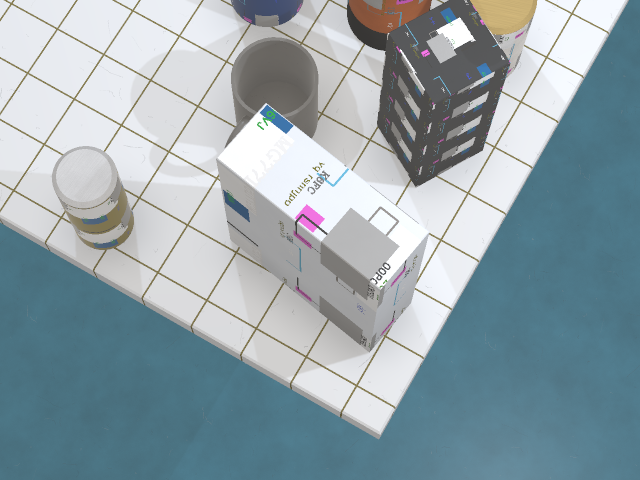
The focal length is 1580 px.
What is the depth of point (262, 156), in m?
1.183
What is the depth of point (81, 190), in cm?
127.0
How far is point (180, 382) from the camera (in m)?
2.103
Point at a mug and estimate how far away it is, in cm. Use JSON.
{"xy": [275, 83], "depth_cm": 143.6}
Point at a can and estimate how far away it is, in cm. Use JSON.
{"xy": [93, 197], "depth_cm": 126.9}
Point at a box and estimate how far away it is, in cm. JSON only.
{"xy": [440, 89], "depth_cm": 121.5}
